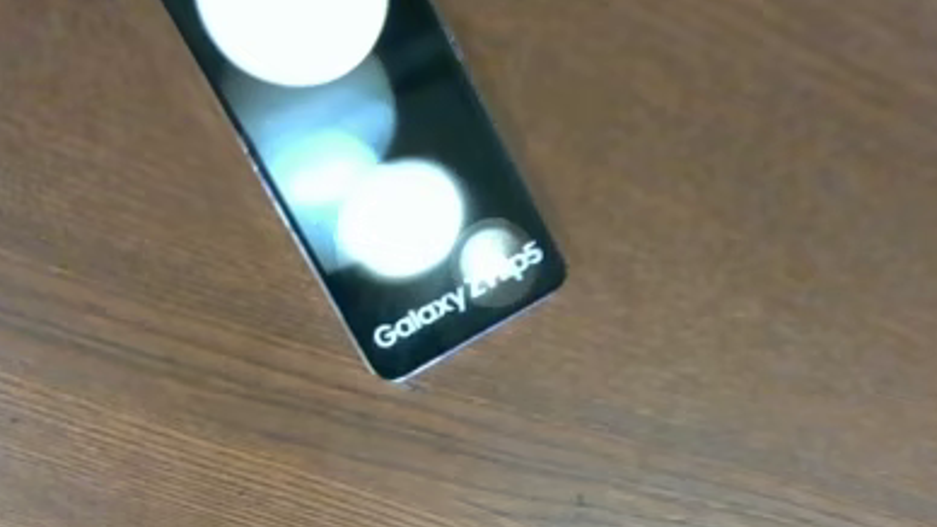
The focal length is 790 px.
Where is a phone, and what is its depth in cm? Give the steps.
Location: (300, 6)
Opposite edges: (254, 161), (454, 49)
Apparent size = sqrt((454 - 254)^2 + (161 - 49)^2) = 229 px
True size ≈ 7.2 cm
Depth = focal length * true size / apparent size = 790 * 7.2 / 229 = 24.8 cm
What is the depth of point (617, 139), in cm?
26.5
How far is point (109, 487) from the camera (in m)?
0.250
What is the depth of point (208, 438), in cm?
25.4
